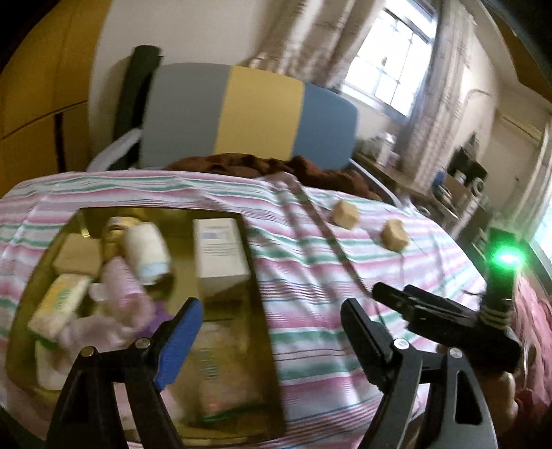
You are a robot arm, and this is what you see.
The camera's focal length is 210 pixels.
| the snack packet located at (221, 366) distance from viewpoint | 160 mm |
| spatial distance the spot at pixel (183, 274) to the gold tray located at (266, 338) | 143 mm |
| lens-to-gold tray located at (266, 338) distance | 173 mm |
| the spot at pixel (183, 274) range from camera | 255 mm |
